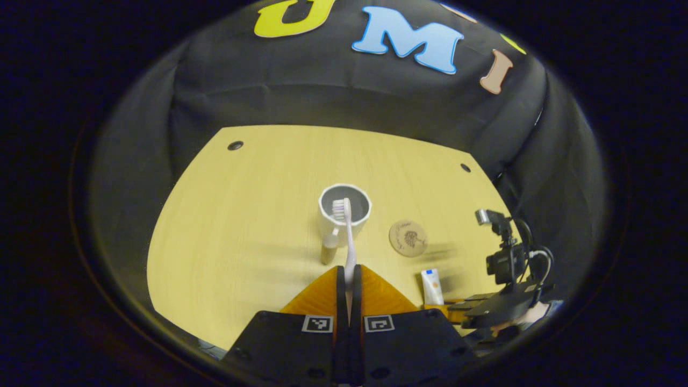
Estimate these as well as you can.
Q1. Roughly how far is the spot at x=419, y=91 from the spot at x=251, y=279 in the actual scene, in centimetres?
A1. 79.7

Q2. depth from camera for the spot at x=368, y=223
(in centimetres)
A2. 37.0

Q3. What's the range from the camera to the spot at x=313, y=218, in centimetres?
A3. 36.1

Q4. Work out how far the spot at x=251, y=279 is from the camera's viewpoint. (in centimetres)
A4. 24.7

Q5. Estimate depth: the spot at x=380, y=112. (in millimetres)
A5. 574

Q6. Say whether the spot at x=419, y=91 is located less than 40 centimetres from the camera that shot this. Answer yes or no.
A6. no

